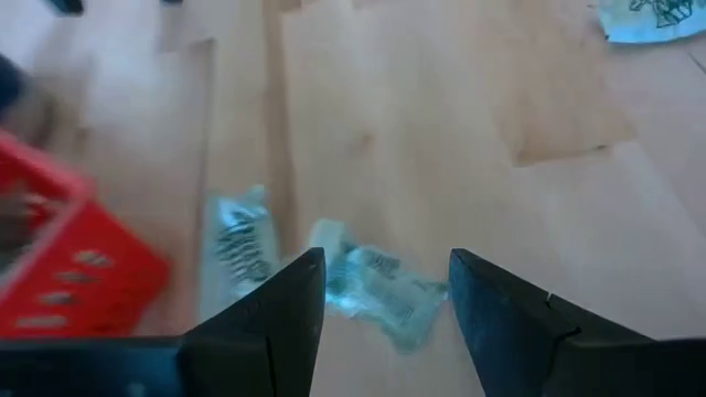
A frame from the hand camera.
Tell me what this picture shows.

A dark two-fingered gripper is over a light wooden surface with several small pale blue-green packets and a red basket on it.

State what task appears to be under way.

The gripper seems to be about to pick up a small packet.

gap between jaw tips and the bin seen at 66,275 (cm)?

9.4 centimetres.

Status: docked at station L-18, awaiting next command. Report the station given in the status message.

The station is L-18.

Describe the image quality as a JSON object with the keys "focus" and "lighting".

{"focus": "soft and somewhat blurry", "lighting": "fairly dim, with a brighter area on the right"}

